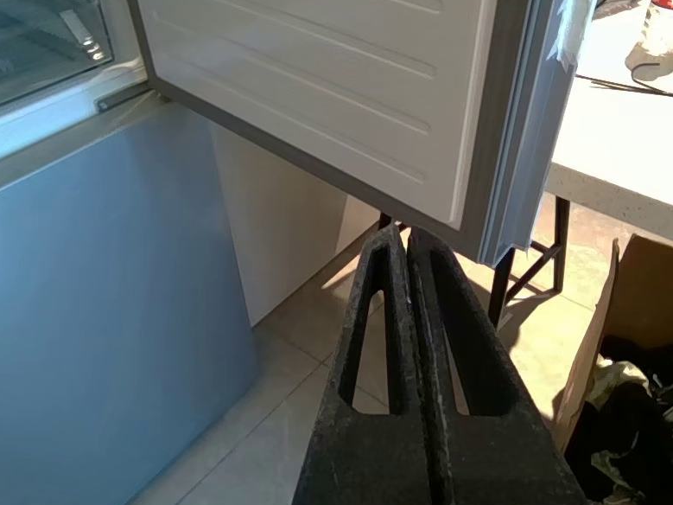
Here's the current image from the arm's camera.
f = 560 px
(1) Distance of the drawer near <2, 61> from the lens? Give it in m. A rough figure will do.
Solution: Approx. 0.72 metres.
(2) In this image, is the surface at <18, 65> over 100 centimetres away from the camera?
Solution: No.
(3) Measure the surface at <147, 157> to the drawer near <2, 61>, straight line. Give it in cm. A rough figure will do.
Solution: Approx. 21 centimetres.
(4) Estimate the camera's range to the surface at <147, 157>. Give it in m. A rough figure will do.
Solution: Approx. 0.85 metres.
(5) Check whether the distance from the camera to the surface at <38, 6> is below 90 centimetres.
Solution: Yes.
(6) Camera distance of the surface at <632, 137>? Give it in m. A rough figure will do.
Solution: Approx. 0.62 metres.
